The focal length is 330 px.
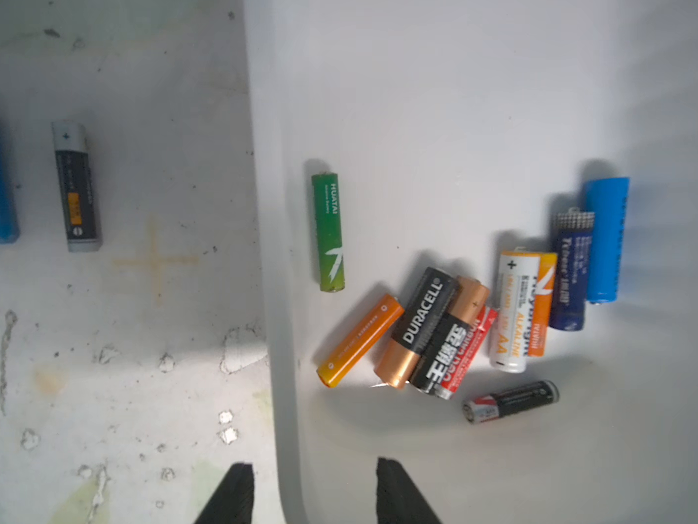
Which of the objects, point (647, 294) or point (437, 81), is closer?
point (437, 81)

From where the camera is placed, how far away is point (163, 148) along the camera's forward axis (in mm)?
119

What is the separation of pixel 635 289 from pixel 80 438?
0.818 feet

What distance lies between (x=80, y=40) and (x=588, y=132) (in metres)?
0.201

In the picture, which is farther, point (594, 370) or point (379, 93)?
point (594, 370)

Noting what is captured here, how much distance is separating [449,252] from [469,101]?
2.24 inches

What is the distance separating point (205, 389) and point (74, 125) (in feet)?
0.343

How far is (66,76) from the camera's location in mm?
109

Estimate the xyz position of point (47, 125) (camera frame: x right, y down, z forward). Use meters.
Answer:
(-0.108, -0.046, 0.110)

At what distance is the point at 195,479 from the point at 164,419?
0.030 metres

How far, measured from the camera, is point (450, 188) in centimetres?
14.4

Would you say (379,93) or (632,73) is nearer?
(379,93)

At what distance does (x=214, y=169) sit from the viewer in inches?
4.88

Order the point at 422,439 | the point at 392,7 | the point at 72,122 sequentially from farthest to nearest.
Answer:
1. the point at 422,439
2. the point at 392,7
3. the point at 72,122

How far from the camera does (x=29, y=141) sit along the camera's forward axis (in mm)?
109

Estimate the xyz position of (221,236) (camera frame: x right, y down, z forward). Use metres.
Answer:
(-0.051, -0.009, 0.128)

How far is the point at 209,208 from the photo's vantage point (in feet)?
0.411

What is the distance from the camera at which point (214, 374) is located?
13.4cm

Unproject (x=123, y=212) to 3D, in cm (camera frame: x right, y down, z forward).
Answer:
(-8.7, -1.8, 11.9)

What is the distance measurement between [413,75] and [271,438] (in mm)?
154

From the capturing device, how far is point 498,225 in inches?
5.96

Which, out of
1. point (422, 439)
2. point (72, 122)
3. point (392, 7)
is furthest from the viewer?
point (422, 439)

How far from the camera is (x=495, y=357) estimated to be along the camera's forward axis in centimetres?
15.0
